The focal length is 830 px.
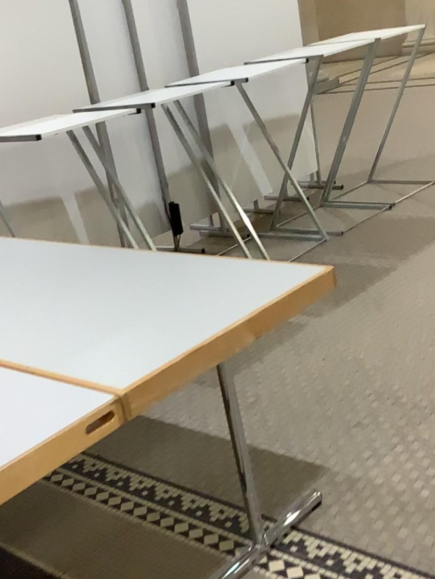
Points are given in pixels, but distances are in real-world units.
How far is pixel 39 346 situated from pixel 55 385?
26cm

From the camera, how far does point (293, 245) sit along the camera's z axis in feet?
16.2

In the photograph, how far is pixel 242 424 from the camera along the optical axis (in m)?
3.06

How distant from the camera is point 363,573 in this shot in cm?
220

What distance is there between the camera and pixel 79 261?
2.81 m

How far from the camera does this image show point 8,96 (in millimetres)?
4341

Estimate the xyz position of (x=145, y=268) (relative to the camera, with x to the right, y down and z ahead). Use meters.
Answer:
(-0.22, -0.06, 2.58)

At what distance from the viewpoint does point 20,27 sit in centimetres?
436

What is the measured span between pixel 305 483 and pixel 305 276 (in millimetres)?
748

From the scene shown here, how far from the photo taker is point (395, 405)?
3037 mm

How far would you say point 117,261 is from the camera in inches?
107

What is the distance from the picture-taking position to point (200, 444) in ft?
10.0

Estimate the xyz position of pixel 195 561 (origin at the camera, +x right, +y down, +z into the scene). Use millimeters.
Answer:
(-61, 784, 2379)

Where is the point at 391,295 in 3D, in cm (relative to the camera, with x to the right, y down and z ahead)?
(85, 3, 403)
